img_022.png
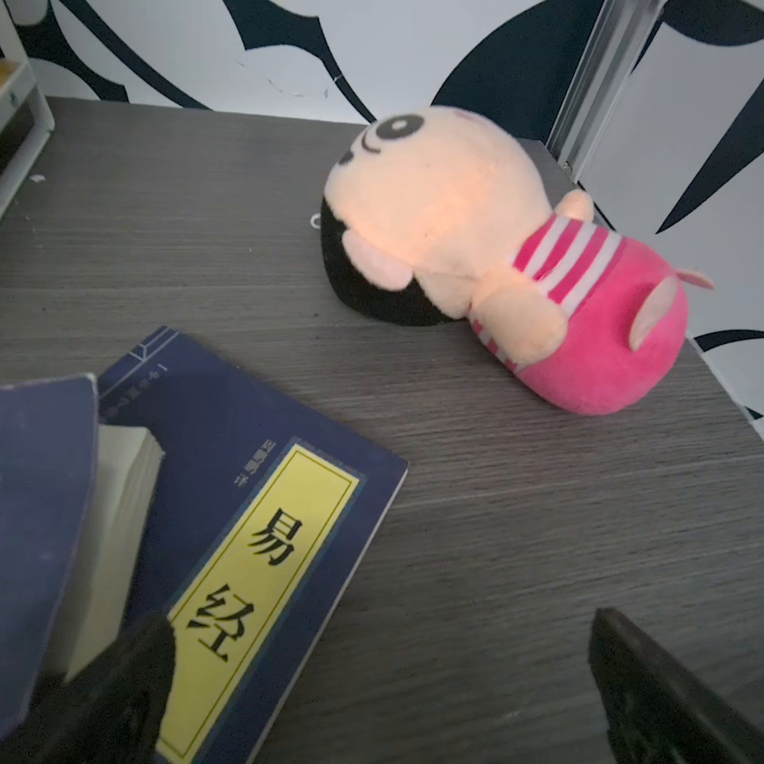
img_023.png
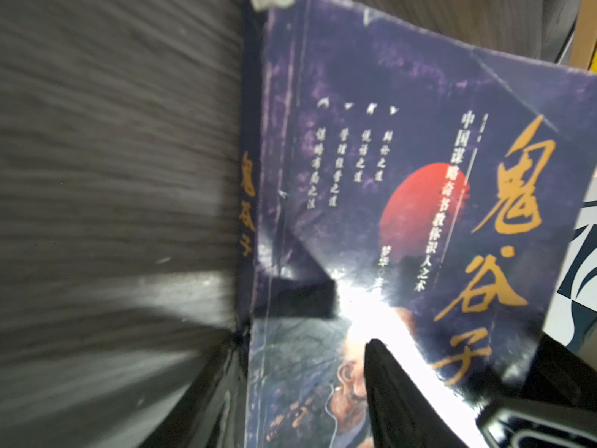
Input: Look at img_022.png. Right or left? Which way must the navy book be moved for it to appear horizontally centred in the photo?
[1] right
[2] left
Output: [1] right
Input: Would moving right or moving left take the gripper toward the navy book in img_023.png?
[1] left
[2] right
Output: [2] right
